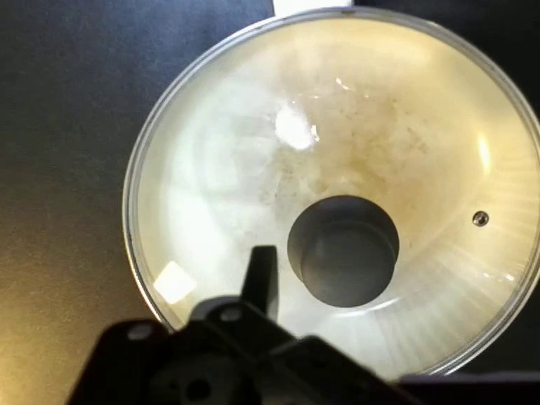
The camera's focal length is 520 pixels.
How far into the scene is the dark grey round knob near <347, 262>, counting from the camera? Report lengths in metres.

The dark grey round knob near <347, 262> sits about 0.268 metres away.

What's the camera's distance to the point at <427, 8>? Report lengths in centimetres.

That's 33.6 centimetres.

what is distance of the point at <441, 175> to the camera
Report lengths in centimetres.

It's roughly 36.7 centimetres from the lens.

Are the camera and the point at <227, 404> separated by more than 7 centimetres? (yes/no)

yes

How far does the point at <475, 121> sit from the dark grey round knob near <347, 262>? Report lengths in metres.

Around 0.153 metres, point to point.

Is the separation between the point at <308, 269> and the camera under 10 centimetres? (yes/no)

no

